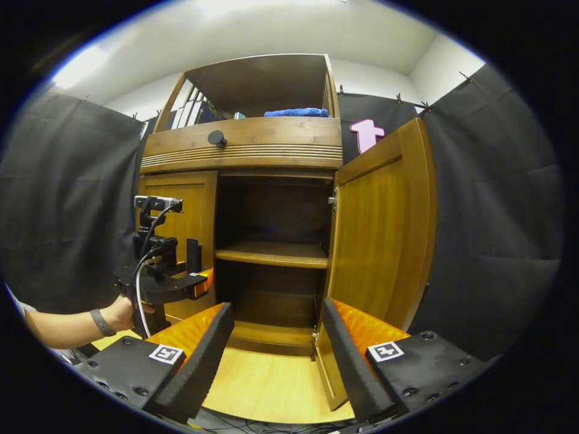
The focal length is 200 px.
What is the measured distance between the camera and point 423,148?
12.7cm

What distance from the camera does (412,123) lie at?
0.436ft

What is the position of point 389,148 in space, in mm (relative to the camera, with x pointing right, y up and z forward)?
(113, 86, 183)

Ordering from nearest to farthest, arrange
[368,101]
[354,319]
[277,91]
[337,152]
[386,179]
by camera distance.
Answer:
[354,319], [386,179], [337,152], [277,91], [368,101]

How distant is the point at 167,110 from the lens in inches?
20.94

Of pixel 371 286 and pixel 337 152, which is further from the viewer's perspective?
pixel 337 152

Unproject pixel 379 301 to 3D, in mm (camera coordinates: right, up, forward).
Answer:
(108, -111, 192)

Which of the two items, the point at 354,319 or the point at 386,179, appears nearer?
the point at 354,319

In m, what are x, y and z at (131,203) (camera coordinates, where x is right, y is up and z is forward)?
(-1.089, 0.117, 1.018)

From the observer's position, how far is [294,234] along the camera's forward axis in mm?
920

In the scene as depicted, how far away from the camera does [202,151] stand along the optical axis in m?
0.45

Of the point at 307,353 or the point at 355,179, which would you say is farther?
the point at 307,353

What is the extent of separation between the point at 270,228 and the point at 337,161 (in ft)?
1.91

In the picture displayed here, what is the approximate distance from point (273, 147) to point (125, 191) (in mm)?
1227

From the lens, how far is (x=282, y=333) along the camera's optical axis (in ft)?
1.84

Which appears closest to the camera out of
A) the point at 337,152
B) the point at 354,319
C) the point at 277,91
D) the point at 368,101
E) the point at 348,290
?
the point at 354,319

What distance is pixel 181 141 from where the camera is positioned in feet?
1.48

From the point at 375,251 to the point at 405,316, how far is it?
4.44 inches

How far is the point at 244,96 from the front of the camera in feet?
2.56

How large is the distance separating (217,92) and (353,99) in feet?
2.76

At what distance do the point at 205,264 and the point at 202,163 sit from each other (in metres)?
0.30

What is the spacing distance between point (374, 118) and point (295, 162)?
94.9 cm

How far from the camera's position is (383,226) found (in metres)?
0.21
